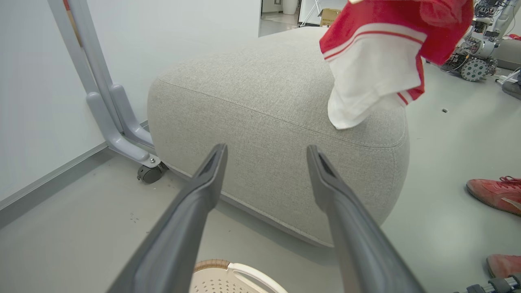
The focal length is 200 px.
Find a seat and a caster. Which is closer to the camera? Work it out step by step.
Seat: at (260, 134), depth ≈ 33.3 cm
Caster: at (148, 172), depth ≈ 57.5 cm
Depths: 33.3 < 57.5
Answer: seat
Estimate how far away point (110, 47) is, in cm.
54.3
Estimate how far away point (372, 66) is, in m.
0.24
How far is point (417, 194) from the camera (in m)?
0.65
